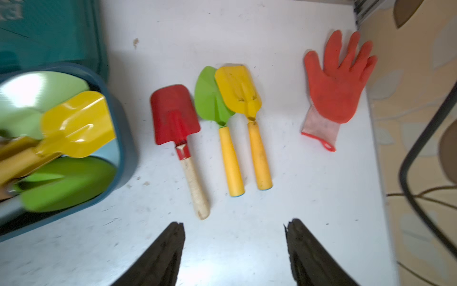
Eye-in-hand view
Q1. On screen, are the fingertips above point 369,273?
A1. Yes.

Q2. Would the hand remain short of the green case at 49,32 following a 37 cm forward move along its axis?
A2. No

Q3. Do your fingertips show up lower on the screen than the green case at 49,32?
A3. Yes.

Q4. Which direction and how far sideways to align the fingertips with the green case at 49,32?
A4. For the green case at 49,32: 238 mm left.

